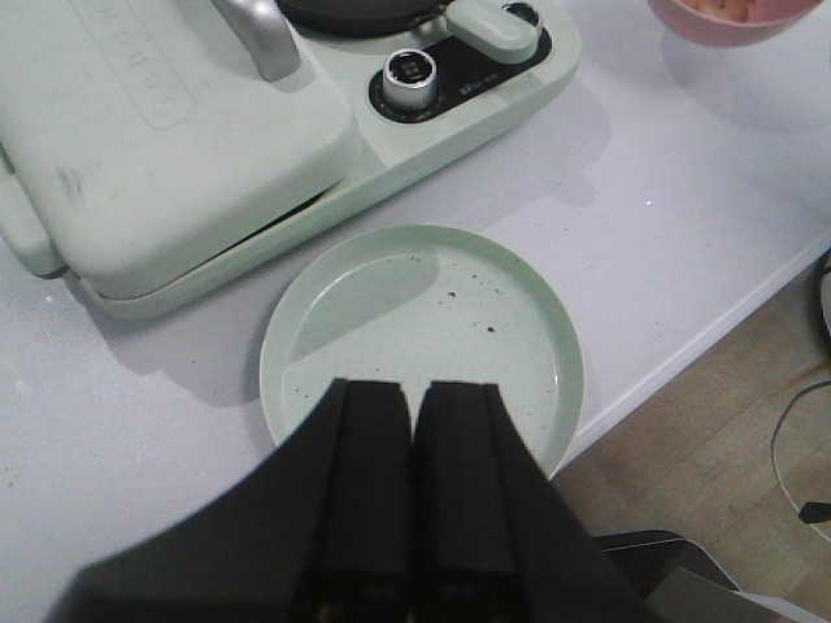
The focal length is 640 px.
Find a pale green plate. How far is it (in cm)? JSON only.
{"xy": [429, 326], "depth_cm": 39.1}
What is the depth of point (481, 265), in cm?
40.8
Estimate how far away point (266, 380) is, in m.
0.358
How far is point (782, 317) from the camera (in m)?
1.285
